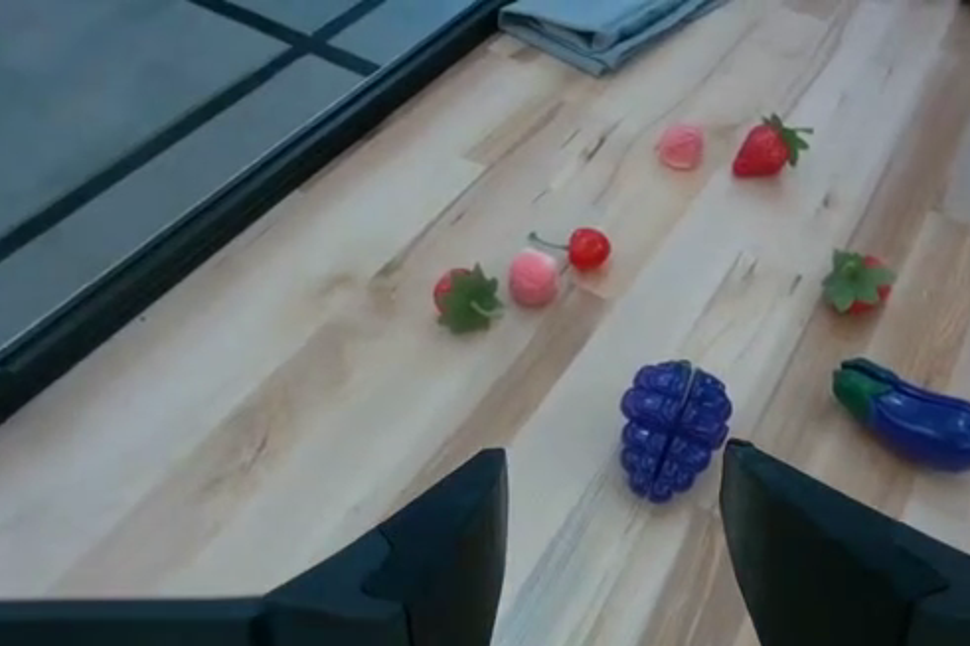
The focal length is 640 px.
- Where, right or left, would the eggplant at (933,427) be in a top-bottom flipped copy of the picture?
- Right.
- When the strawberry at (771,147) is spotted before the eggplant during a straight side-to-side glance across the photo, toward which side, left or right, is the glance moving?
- Right.
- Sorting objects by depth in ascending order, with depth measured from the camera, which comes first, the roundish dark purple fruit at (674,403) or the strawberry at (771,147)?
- The roundish dark purple fruit.
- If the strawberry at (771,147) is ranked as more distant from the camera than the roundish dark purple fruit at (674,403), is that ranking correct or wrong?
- Correct.
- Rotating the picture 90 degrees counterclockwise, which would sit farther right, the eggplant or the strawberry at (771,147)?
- The eggplant.
